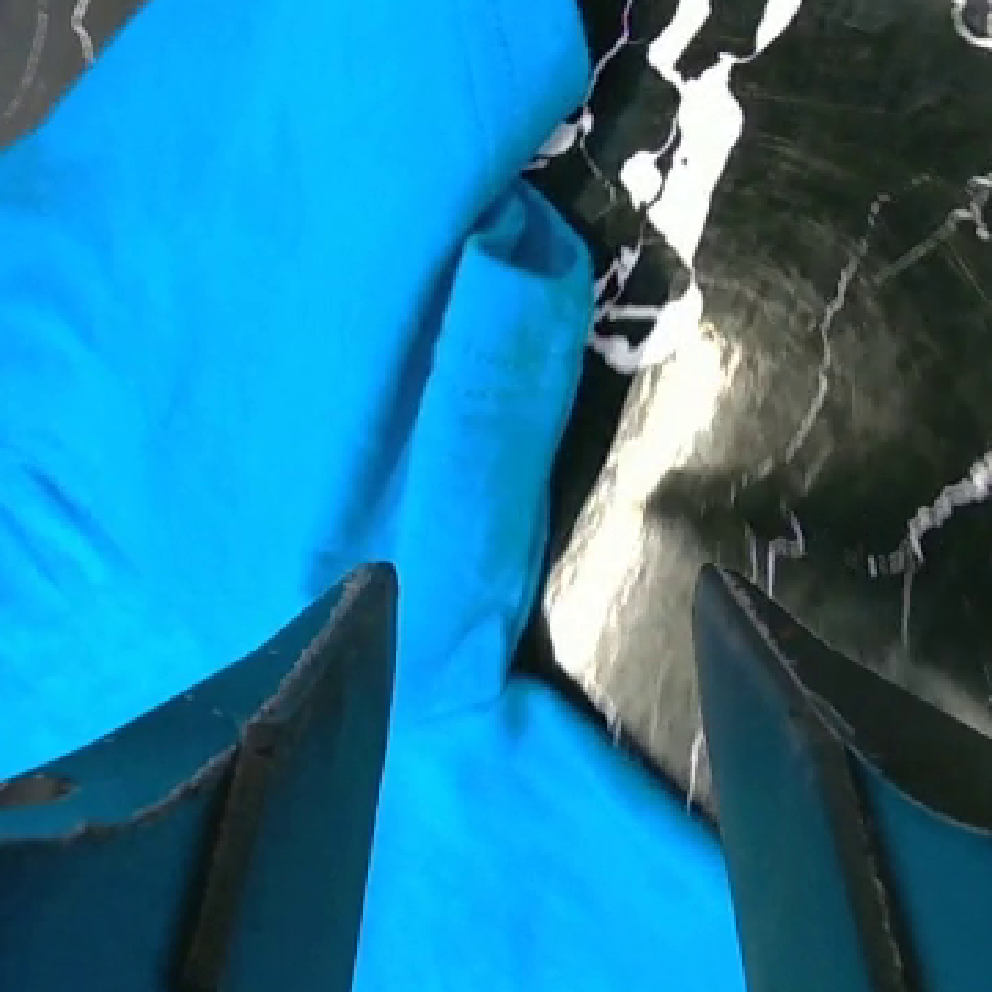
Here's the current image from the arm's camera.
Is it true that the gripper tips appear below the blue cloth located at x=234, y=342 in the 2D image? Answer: yes
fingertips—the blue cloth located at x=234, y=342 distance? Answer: 9.8cm
